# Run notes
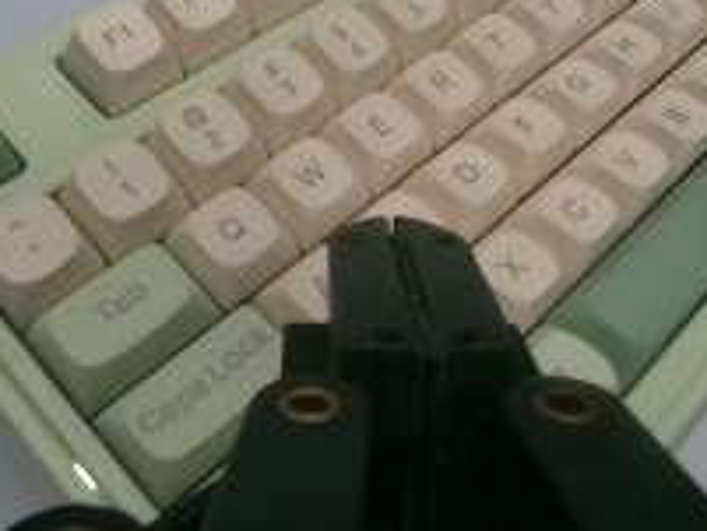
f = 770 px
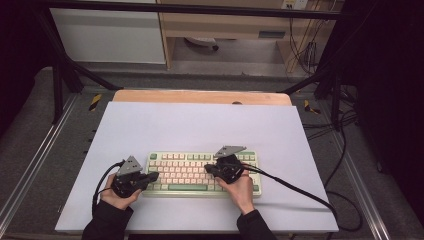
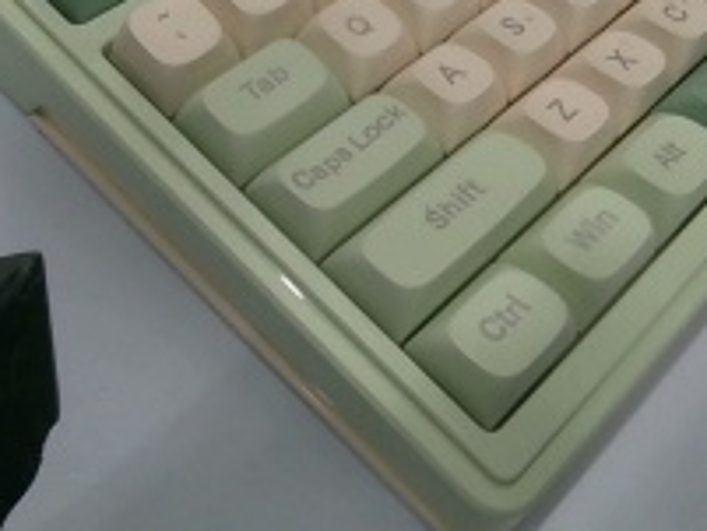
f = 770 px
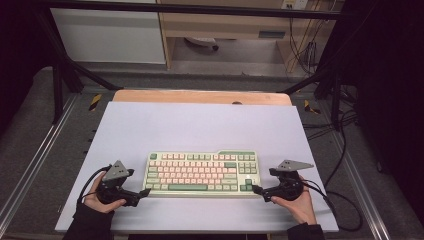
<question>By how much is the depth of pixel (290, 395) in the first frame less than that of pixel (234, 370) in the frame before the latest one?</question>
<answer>2.6 in</answer>
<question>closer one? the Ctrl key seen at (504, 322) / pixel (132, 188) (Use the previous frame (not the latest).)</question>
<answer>The Ctrl key seen at (504, 322)</answer>
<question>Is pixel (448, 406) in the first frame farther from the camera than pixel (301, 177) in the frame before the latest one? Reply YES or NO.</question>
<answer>NO</answer>
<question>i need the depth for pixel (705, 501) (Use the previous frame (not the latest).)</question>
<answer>Around 5.4 in</answer>
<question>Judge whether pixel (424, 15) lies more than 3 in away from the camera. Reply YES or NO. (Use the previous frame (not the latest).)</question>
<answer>YES</answer>
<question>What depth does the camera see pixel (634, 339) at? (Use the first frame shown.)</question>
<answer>Around 5.4 in</answer>
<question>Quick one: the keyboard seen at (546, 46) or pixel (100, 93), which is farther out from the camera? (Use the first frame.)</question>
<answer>The keyboard seen at (546, 46)</answer>
